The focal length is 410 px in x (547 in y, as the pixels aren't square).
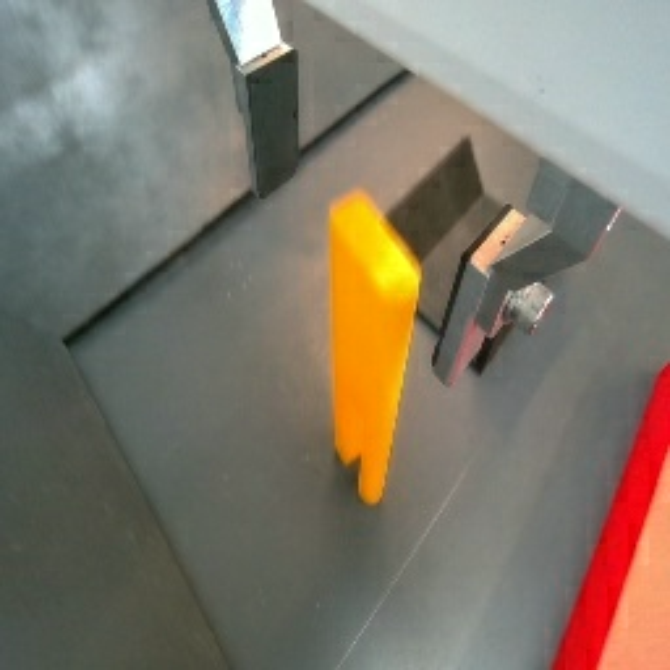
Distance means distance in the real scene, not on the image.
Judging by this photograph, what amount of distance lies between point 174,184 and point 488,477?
11.35 inches

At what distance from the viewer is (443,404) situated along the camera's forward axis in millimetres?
281

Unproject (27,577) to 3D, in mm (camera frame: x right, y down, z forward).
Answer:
(-133, 80, 180)

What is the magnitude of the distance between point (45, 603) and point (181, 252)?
21.8 centimetres

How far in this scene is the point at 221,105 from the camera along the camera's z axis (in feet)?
1.153

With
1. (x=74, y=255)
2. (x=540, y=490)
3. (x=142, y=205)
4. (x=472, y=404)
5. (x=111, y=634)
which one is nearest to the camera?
(x=111, y=634)

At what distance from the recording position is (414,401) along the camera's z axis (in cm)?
28.2

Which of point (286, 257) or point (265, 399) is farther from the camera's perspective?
point (286, 257)

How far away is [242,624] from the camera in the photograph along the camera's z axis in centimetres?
22.5

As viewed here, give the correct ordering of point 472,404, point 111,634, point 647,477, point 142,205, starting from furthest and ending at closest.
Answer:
point 142,205 → point 472,404 → point 647,477 → point 111,634

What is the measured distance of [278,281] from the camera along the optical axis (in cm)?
33.1

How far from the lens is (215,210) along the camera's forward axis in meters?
0.350

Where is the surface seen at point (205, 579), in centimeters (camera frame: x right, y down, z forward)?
(-7.0, 10.5, 23.5)

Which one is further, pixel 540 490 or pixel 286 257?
pixel 286 257

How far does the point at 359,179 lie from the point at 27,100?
26.2 cm

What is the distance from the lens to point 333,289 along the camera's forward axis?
0.550ft

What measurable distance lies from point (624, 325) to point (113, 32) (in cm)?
42.4

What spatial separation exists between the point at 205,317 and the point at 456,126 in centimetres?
28.9

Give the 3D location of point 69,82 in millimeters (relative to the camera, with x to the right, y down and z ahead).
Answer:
(-191, -142, 300)

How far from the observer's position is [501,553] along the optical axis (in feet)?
0.780

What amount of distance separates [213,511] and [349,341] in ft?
0.449

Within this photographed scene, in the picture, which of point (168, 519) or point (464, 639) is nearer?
point (464, 639)

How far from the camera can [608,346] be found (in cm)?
29.8
